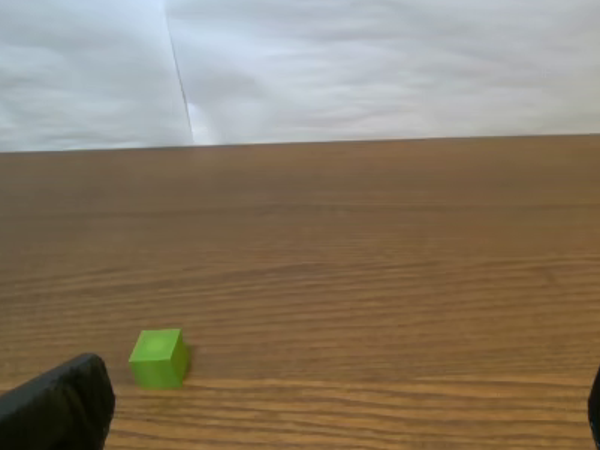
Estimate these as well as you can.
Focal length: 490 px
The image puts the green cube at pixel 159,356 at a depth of 316mm.
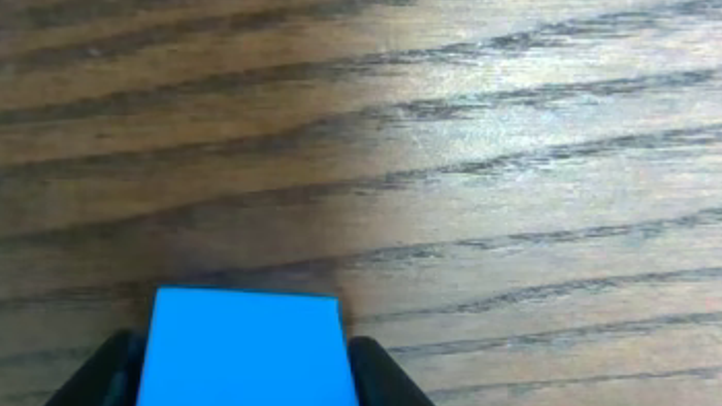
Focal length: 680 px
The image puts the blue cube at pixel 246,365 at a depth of 82mm.
